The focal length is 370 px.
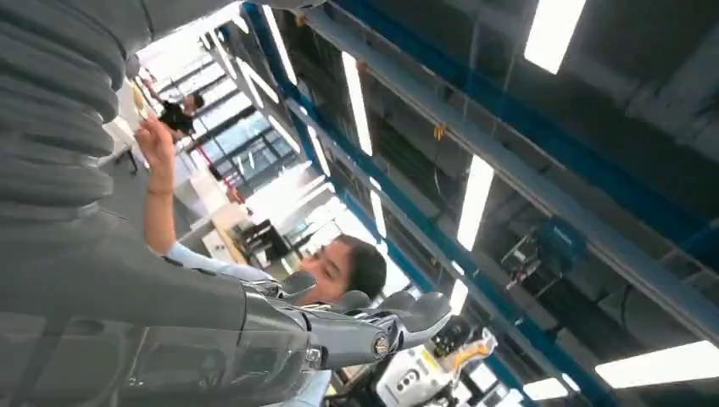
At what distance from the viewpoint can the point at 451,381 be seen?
1953 mm
